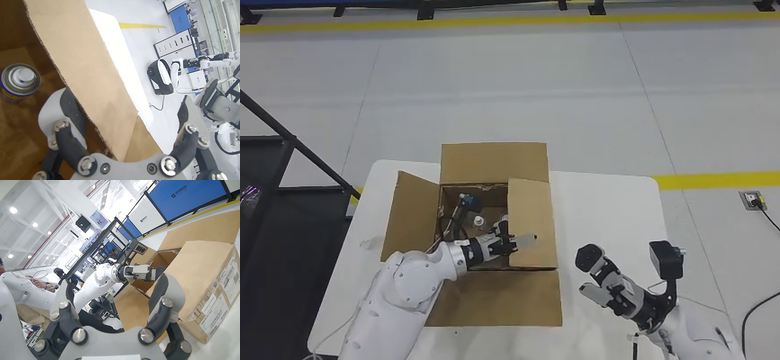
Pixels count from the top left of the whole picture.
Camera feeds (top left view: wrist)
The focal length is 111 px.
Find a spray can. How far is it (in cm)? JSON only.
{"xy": [20, 81], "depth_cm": 13.5}
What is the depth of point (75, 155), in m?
0.063
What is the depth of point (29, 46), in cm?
20.8
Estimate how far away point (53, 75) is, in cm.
25.4
